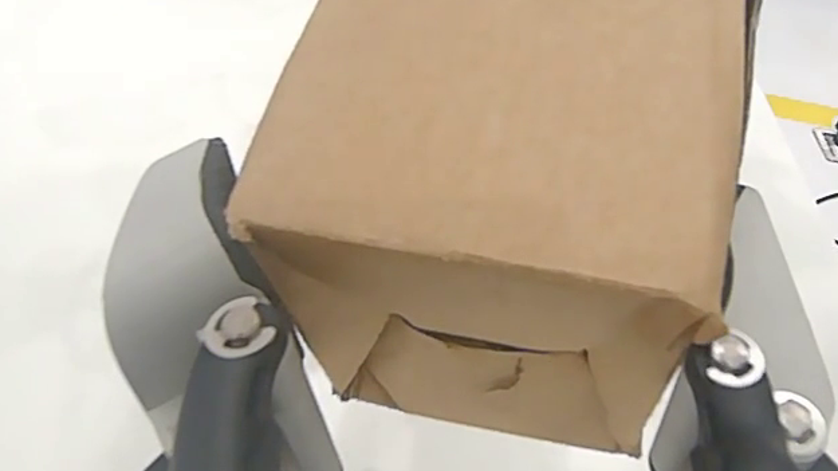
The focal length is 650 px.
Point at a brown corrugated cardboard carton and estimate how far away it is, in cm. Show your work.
Pixel: (486, 192)
Opposite edges: (252, 143), (733, 202)
Span in pixels = sqrt((733 - 252)**2 + (202 - 143)**2) = 485 px
Physical span ~ 7.0 cm
Depth = focal length * physical span / span in pixels = 650 * 7.0 / 485 = 9.4 cm
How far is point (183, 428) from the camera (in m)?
0.077
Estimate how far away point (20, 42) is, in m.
0.351
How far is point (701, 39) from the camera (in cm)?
10.4
